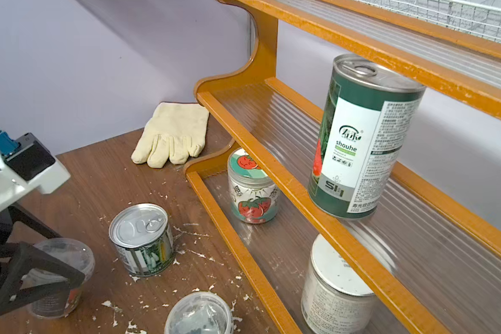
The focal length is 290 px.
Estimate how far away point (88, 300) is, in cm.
37.9
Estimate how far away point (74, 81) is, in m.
0.599
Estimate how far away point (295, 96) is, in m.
0.466
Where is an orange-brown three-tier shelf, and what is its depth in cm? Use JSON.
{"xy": [266, 33], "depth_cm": 45.1}
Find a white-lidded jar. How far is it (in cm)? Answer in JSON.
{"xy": [337, 303], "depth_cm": 28.8}
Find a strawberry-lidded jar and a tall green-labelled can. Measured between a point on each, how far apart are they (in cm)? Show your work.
Strawberry-lidded jar: at (251, 192), depth ≈ 42.0 cm
Tall green-labelled can: at (364, 139), depth ≈ 22.4 cm
Gap in the image plane ≈ 10.4 cm
Depth gap = 42.0 - 22.4 = 19.6 cm
Total distance = √(gap in the image plane² + depth gap²) = √(10.4² + 19.6²) = 22.2 cm
